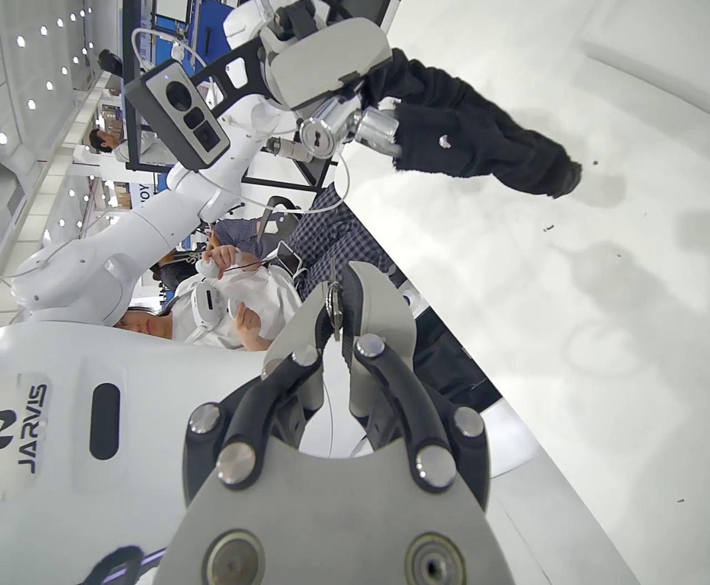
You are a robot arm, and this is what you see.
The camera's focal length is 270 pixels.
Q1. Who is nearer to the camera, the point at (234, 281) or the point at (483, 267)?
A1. The point at (483, 267)

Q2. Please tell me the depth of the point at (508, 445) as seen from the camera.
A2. 25.4 in

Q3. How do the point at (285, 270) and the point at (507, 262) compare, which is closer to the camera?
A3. The point at (507, 262)

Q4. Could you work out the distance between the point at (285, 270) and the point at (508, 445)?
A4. 33.9 in

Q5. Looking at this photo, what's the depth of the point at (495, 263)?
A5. 15.0 in

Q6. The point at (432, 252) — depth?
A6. 18.4 in

